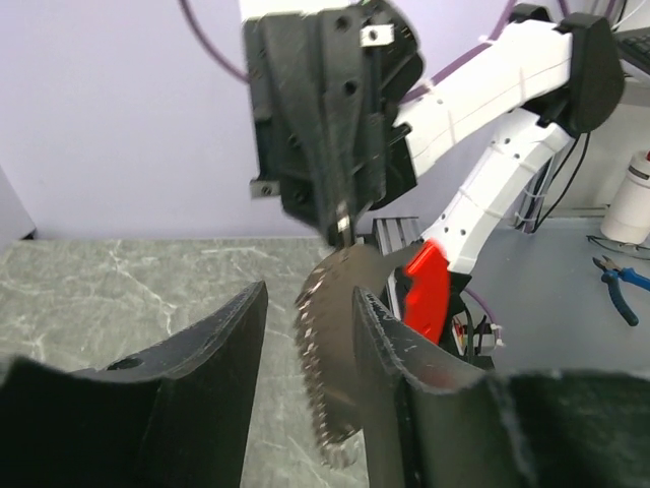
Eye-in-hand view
Report the depth value at the point at column 488, row 86. (Unit: m) Digits only.
=> 0.347
Please report the distance between the lens and the point at column 611, row 464. (Unit: m) Digits only.
=> 0.029
Which has the larger distance to the camera, the point at column 340, row 228 or the point at column 482, row 350?
=> point at column 482, row 350
The point at column 51, row 69 or the point at column 217, row 231: which one is farther away from the camera?
=> point at column 217, row 231
Taking 0.35 meters as the threshold, is the point at column 537, row 262 beyond it from the camera? Return a boolean.
=> true
